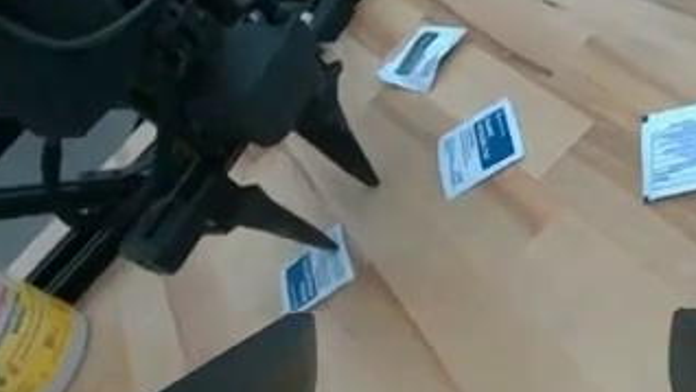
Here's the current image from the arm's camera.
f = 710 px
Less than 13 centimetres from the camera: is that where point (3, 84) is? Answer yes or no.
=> No.
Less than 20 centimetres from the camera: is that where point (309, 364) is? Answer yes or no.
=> Yes.
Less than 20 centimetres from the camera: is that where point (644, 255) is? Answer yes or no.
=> No.
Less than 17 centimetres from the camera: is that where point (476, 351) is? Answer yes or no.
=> No.
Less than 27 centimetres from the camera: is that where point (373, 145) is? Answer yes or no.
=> No.
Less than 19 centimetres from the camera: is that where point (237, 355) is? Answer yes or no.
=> Yes.
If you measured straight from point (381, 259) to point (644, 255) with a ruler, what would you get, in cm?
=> 15.3
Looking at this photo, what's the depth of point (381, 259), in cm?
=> 39.4
